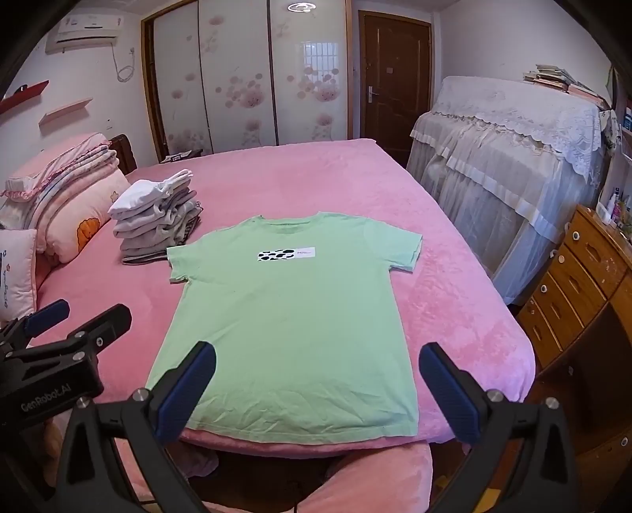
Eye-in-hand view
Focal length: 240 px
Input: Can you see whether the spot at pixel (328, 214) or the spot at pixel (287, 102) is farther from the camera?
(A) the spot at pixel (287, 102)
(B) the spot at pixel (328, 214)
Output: A
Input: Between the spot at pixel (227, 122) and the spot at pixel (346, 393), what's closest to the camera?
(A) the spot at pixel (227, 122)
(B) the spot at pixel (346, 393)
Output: B
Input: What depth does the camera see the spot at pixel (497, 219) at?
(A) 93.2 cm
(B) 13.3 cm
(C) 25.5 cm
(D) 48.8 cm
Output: A
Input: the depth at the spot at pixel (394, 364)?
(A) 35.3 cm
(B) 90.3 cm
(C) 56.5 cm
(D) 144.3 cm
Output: A
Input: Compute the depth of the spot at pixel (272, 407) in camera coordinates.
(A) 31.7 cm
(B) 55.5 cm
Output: A
